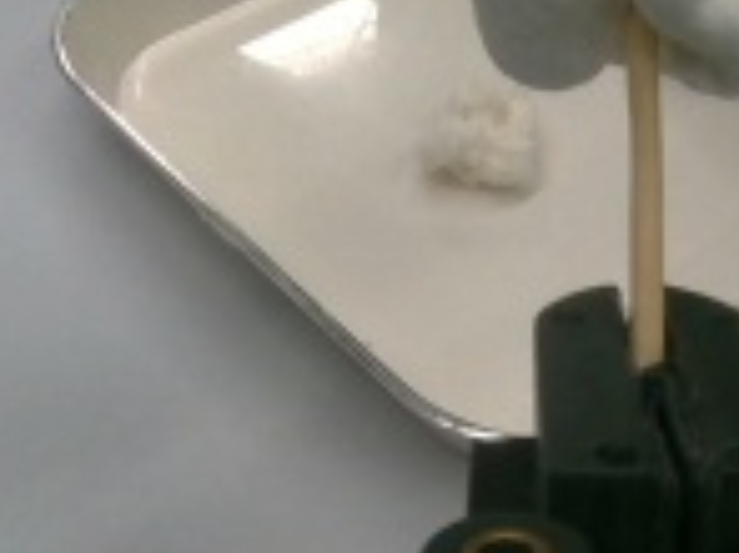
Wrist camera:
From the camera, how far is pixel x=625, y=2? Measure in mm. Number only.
109

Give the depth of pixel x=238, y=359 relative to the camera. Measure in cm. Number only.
19.2

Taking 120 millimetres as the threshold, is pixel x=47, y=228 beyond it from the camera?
Yes.

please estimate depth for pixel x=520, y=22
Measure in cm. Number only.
11.4

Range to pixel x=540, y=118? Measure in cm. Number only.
22.7

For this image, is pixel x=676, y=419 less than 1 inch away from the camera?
No.

